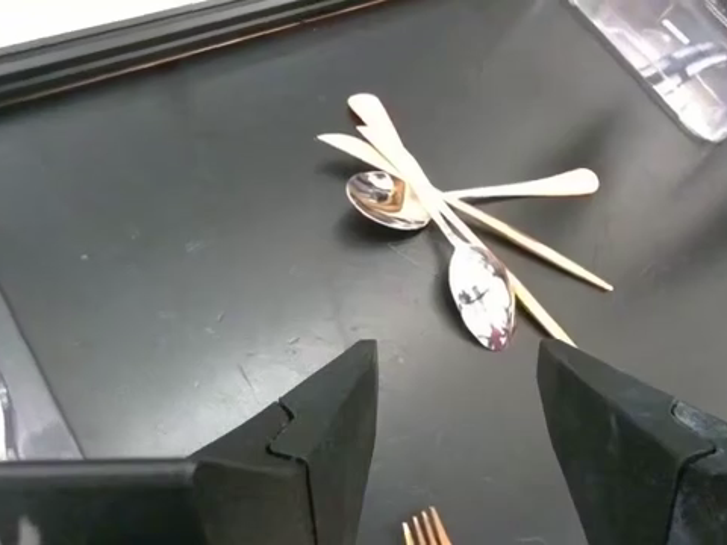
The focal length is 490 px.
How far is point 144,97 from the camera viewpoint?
1.058ft

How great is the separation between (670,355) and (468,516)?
0.182 m

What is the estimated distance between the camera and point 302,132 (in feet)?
1.095

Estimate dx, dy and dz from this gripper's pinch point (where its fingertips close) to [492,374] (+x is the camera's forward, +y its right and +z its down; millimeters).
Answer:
(179, 56, 41)

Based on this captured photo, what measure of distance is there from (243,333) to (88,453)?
8.7 centimetres

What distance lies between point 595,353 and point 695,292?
0.110 m

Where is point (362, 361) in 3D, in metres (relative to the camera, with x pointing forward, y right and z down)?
(0.092, 0.000, 0.017)

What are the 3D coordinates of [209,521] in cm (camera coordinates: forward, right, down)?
(3.7, -1.1, 1.8)

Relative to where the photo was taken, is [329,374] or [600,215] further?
[600,215]

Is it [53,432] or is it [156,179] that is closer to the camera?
[53,432]

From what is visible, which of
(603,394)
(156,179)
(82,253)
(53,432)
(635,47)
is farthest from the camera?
(635,47)

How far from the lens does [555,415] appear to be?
9.2 centimetres

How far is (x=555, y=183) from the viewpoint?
0.354 m

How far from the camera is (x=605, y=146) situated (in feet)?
1.261

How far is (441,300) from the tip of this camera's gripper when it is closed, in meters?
0.195

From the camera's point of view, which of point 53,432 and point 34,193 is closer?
point 53,432

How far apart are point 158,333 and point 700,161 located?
0.443 metres

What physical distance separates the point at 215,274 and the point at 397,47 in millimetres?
231

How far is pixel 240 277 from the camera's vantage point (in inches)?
11.21

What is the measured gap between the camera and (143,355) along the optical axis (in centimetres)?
25.9

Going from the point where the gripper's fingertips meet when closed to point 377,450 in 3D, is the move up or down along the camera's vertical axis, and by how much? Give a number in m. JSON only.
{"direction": "down", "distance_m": 0.074}

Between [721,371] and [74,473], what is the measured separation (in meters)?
0.393

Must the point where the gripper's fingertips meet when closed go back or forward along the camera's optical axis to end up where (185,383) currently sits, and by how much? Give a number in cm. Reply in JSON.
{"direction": "forward", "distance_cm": 14.9}

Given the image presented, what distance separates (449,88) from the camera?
376 millimetres

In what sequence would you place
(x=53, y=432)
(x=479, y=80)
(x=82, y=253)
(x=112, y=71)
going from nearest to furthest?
(x=53, y=432) < (x=82, y=253) < (x=112, y=71) < (x=479, y=80)

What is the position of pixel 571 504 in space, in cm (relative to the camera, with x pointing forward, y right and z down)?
(26.3, 11.7, 13.1)

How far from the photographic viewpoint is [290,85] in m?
0.348
